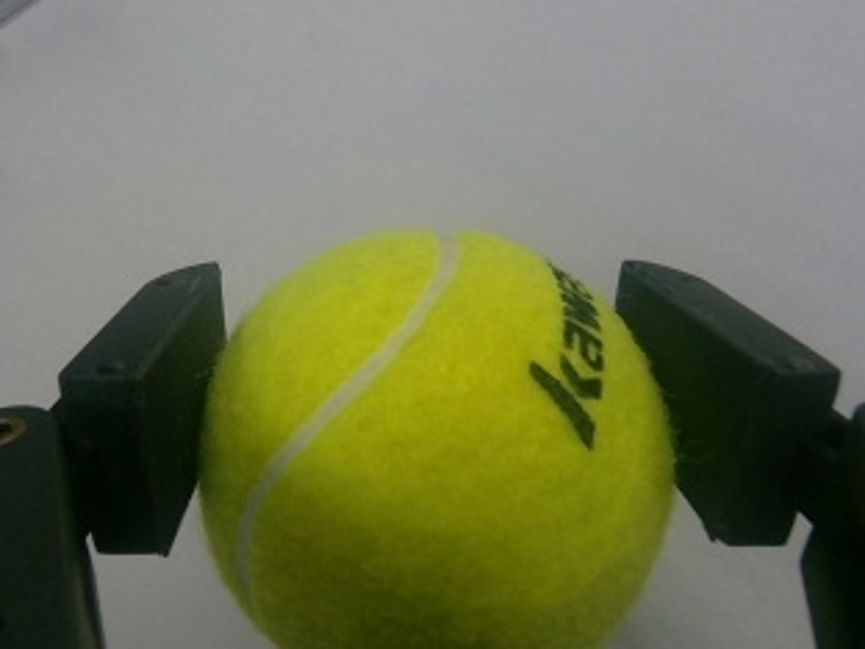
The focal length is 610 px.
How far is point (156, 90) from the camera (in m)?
0.250
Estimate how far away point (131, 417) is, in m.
0.069
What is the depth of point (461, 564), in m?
0.064
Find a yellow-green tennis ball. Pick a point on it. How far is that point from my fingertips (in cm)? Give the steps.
Where the fingertips would meet: pixel (423, 351), depth ≈ 11.2 cm
Yellow-green tennis ball: pixel (436, 436), depth ≈ 6.5 cm
Forward = object depth - fingertip depth = 6.5 - 11.2 = -4.7 cm
Right of the fingertips ≈ -0.2 cm
Down from the fingertips ≈ 0.7 cm
Distance = sqrt(forward^2 + right^2 + down^2) = sqrt((-4.7)^2 + (-0.2)^2 + 0.7^2) = 4.8 cm
